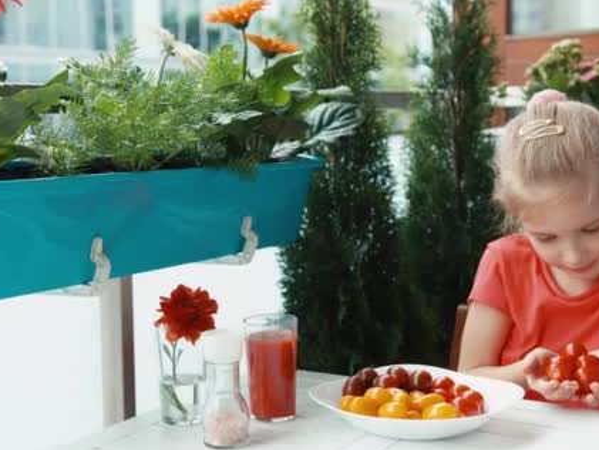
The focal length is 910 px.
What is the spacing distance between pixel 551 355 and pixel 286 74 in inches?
24.2

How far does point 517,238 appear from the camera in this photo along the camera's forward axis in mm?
1707

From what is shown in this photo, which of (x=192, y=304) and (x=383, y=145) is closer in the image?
(x=192, y=304)

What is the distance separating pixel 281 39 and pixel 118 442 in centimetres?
75

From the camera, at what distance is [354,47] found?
1972 millimetres

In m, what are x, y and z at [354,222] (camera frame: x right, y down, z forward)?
(0.12, 0.00, 1.97)

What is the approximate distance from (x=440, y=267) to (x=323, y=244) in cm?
43

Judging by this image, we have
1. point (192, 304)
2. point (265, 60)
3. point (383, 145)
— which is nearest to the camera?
point (192, 304)

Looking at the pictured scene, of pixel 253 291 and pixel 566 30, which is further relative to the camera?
pixel 566 30

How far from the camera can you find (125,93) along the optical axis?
4.40ft

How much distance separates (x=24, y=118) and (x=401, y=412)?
635 millimetres

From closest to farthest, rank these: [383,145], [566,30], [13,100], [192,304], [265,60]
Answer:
[13,100]
[192,304]
[265,60]
[383,145]
[566,30]

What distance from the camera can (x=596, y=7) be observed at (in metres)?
2.73

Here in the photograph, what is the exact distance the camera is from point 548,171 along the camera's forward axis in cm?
149

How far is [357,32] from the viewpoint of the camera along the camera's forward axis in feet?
6.49

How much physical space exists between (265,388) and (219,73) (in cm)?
51

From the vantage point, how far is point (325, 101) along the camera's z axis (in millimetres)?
1946

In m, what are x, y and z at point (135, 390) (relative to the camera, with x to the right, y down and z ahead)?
(-0.33, 0.34, 1.83)

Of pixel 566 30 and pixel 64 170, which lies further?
pixel 566 30

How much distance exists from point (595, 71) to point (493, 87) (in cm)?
25

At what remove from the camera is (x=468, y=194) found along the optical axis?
2.26 metres

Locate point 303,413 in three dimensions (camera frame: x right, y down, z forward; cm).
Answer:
(1, 29, 139)

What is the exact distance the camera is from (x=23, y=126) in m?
1.14
